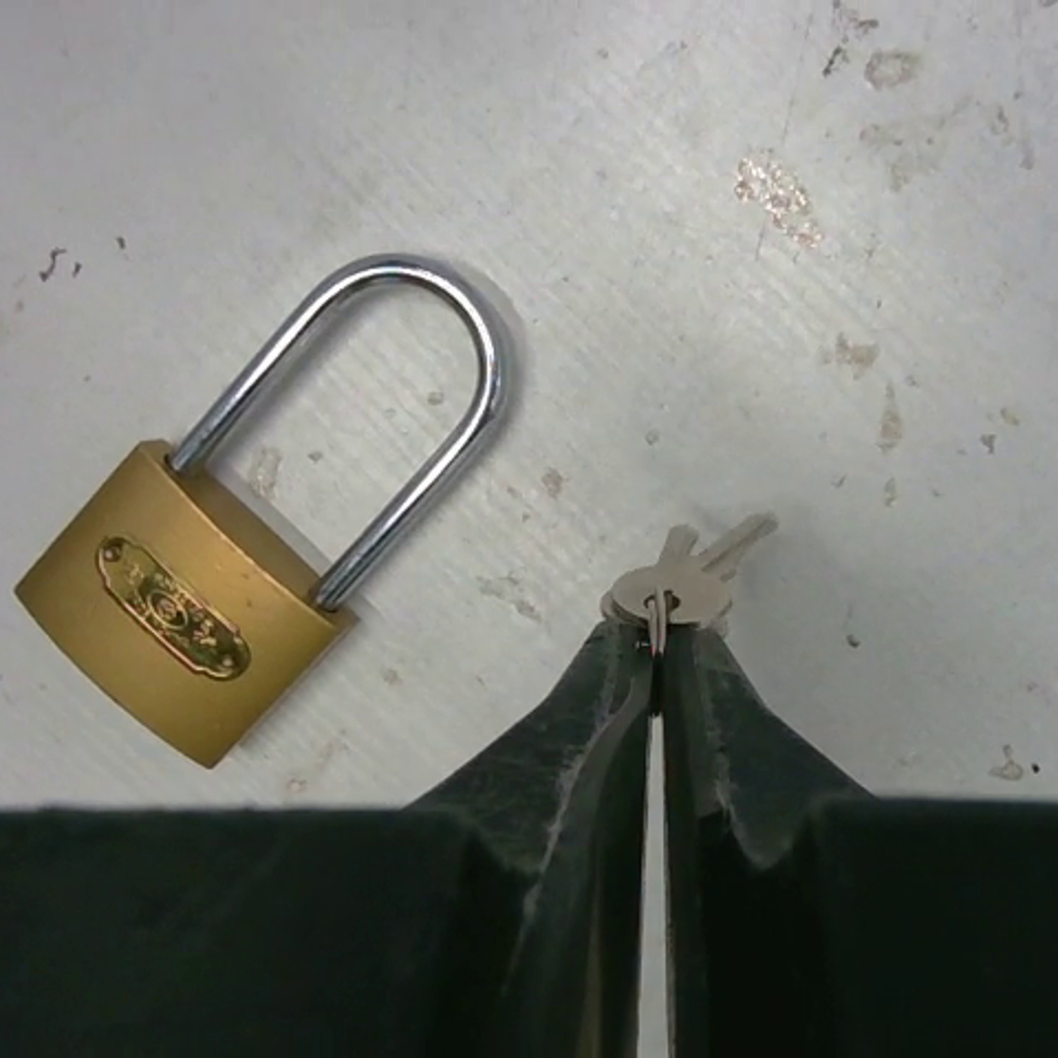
Is the claim 'the brass padlock is not on the right side of the photo' correct? Answer in JSON.
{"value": "yes"}
If this photo were printed and then turned round through a half circle, which side would the brass padlock be on, right or left? Answer in JSON.
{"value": "right"}
After turning the picture upside down, would the brass padlock end up nearer the top edge than the shackle? Answer in JSON.
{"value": "yes"}
If a horizontal line swept down the image from its top edge, which would it touch first, the brass padlock or the shackle? Answer in JSON.
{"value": "the shackle"}
